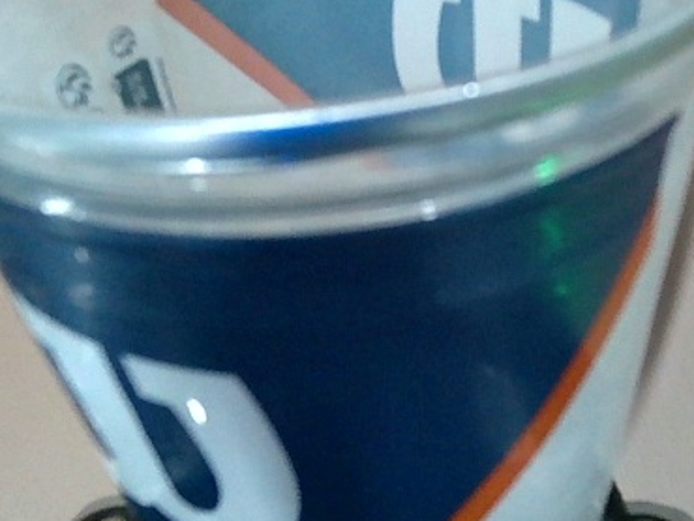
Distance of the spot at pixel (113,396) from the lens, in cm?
About 7.5 centimetres
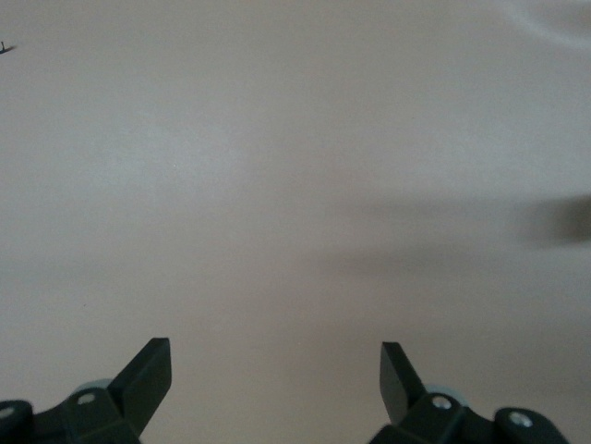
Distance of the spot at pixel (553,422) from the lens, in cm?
About 62.9 centimetres
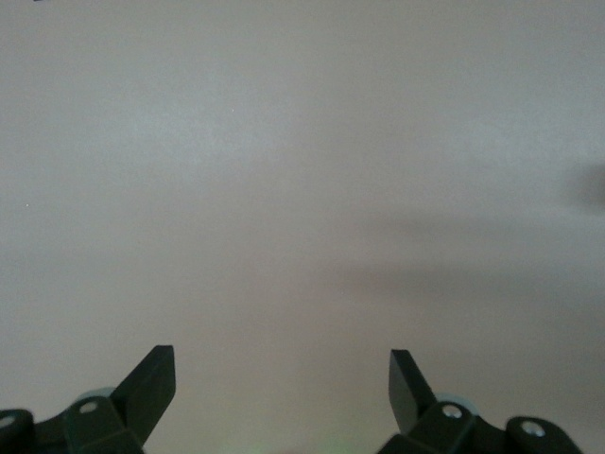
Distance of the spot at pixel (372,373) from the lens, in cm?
About 65.2 centimetres
